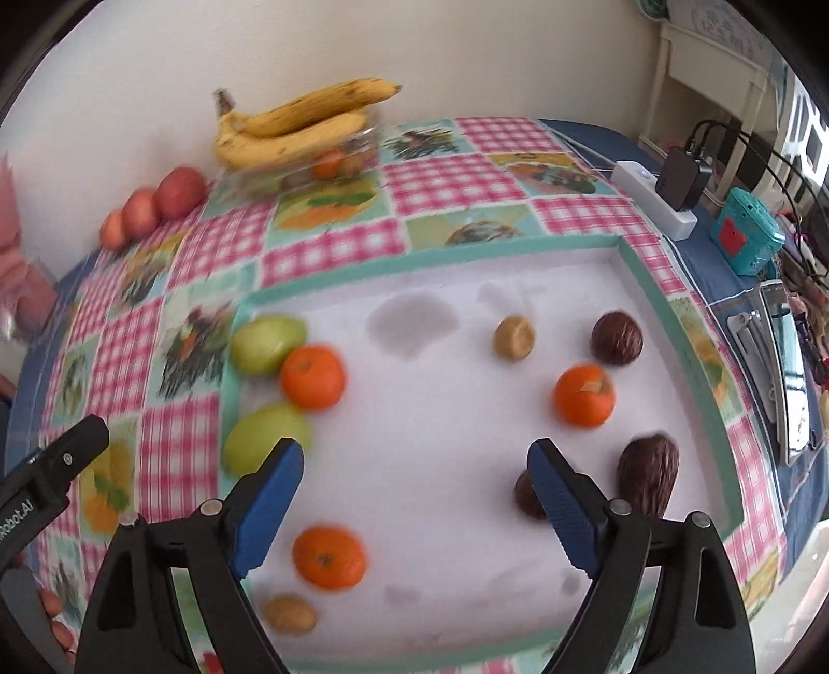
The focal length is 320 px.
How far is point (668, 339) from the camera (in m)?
0.17
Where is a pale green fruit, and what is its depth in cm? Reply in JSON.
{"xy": [257, 431], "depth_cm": 14.2}
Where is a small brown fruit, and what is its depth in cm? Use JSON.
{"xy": [513, 340], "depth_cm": 17.2}
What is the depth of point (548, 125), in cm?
36.2
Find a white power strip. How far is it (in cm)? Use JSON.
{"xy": [631, 176], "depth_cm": 25.5}
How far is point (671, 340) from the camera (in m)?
0.17
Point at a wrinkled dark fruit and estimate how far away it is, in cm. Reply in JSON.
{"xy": [528, 502], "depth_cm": 13.2}
